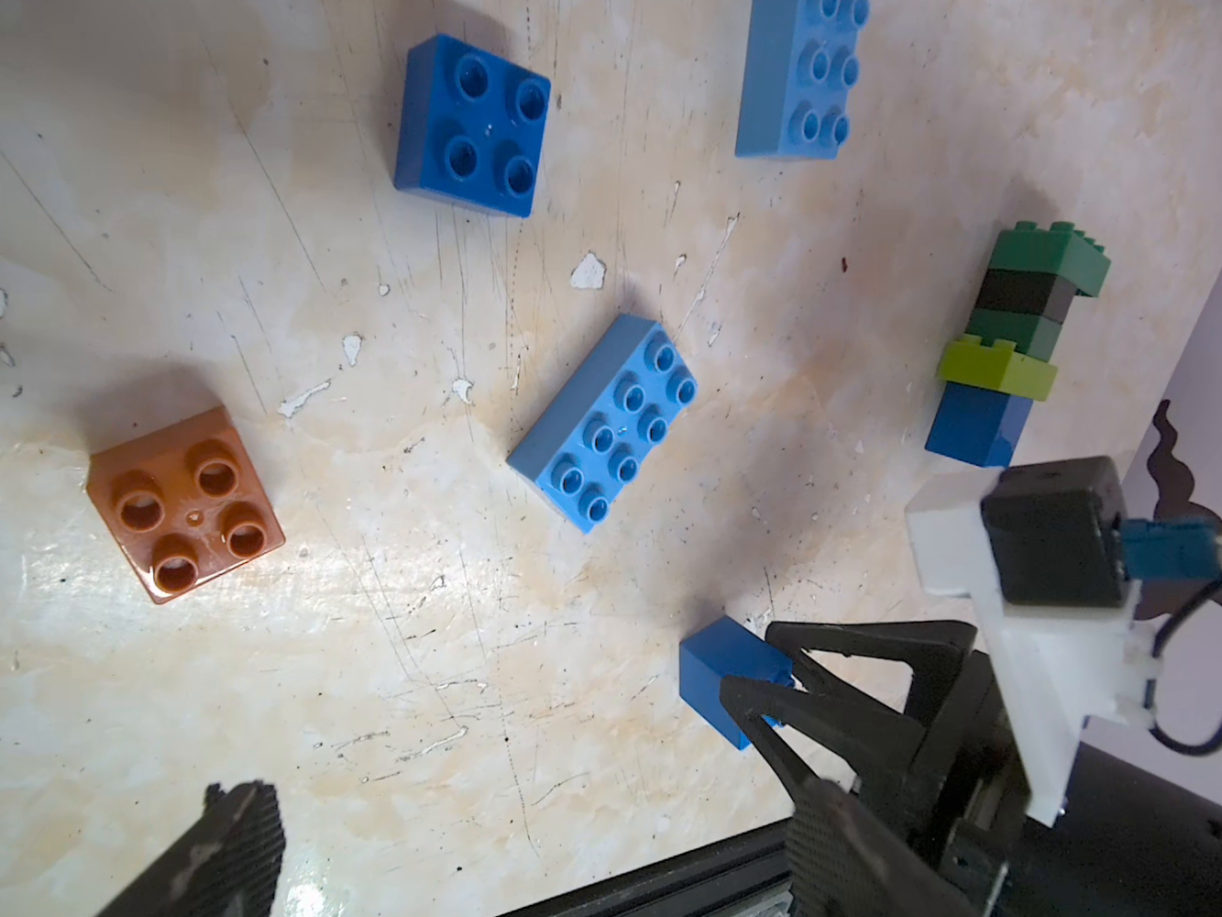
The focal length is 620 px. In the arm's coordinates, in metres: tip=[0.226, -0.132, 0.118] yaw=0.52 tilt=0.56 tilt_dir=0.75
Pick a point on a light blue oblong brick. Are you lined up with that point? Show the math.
Light blue oblong brick: at (606, 420)
Going straight down, the gripper lands at: (337, 542)
Offset right in the image ≈ 0.085 m
Offset up in the image ≈ 0.027 m
Image right, in the arm's axes = (cos(yaw), sin(yaw)) = (cos(0.52), sin(0.52)) = (0.868, 0.497)
Image up, in the arm's axes = (-sin(yaw), cos(yaw)) = (-0.497, 0.868)
Move = offset right · image right + offset up · image up = 0.085 · (0.868, 0.497) + 0.027 · (-0.497, 0.868) = (0.060, 0.066) m
Goal = tip + move = (0.226, -0.132) + (0.060, 0.066) = (0.286, -0.066) m
Distance to move = √(0.060² + 0.066²) = 0.089 m
Lined up (within 0.02 m)? 0.089 ≥ 0.02, so no
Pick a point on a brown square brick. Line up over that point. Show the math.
Brown square brick: at (183, 508)
Going straight down, the gripper lands at: (337, 542)
Offset right in the image ≈ -0.037 m
Offset up in the image ≈ 0.026 m
Image right, in the arm's axes = (cos(yaw), sin(yaw)) = (cos(0.52), sin(0.52)) = (0.868, 0.497)
Image up, in the arm's axes = (-sin(yaw), cos(yaw)) = (-0.497, 0.868)
Move = offset right · image right + offset up · image up = -0.037 · (0.868, 0.497) + 0.026 · (-0.497, 0.868) = (-0.045, 0.004) m
Goal = tip + move = (0.226, -0.132) + (-0.045, 0.004) = (0.181, -0.128) m
Distance to move = √((-0.045)² + 0.004²) = 0.045 m
Lined up before the move (within 0.02 m)? 0.045 ≥ 0.02, so no
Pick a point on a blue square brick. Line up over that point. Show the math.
Blue square brick: at (470, 125)
Going straight down, the gripper lands at: (337, 542)
Offset right in the image ≈ 0.037 m
Offset up in the image ≈ 0.103 m
Image right, in the arm's axes = (cos(yaw), sin(yaw)) = (cos(0.52), sin(0.52)) = (0.868, 0.497)
Image up, in the arm's axes = (-sin(yaw), cos(yaw)) = (-0.497, 0.868)
Move = offset right · image right + offset up · image up = 0.037 · (0.868, 0.497) + 0.103 · (-0.497, 0.868) = (-0.019, 0.108) m
Goal = tip + move = (0.226, -0.132) + (-0.019, 0.108) = (0.207, -0.024) m
Distance to move = √((-0.019)² + 0.108²) = 0.110 m
Lined up before the move (within 0.02 m)? 0.110 ≥ 0.02, so no
